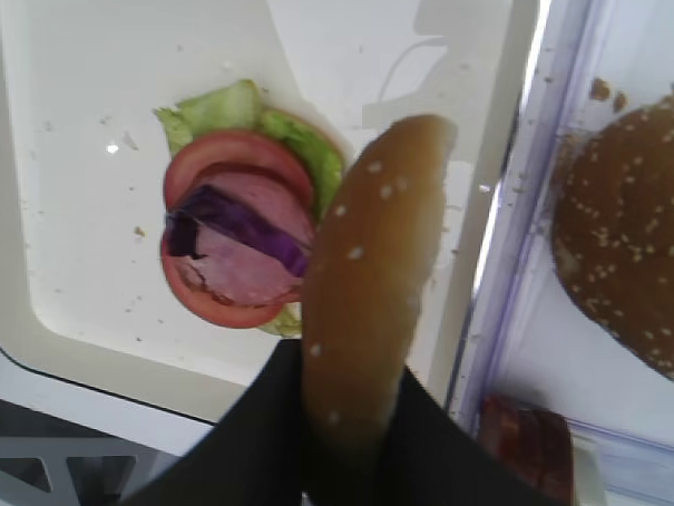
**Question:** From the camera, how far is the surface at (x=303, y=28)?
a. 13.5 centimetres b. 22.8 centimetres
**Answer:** b.

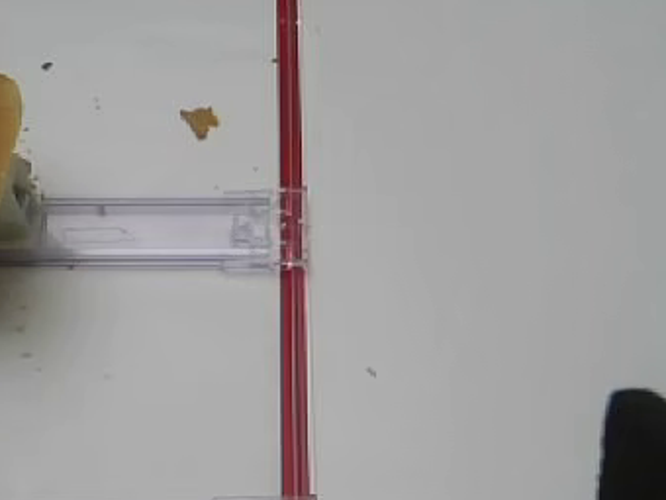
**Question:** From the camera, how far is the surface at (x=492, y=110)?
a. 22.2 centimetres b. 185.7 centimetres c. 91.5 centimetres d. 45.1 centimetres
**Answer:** d.

